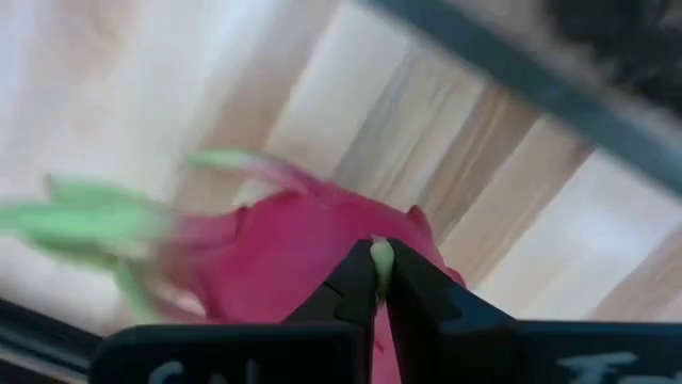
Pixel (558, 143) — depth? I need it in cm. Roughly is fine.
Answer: Around 21 centimetres.
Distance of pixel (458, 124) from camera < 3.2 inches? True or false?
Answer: False.
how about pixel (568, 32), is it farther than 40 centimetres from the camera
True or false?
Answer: False.
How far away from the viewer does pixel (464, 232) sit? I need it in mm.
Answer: I'd estimate 230 millimetres.
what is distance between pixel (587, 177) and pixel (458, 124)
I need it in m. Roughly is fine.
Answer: ~0.09 metres
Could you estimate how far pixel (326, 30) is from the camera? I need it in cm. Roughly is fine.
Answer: Roughly 19 centimetres.
